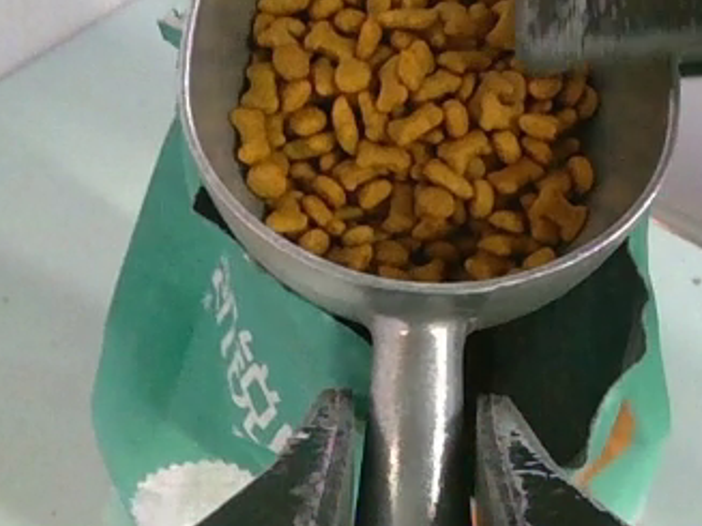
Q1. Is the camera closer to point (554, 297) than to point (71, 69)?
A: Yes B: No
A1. A

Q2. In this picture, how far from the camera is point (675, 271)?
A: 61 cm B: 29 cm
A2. A

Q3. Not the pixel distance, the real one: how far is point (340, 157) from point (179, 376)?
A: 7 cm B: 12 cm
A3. A

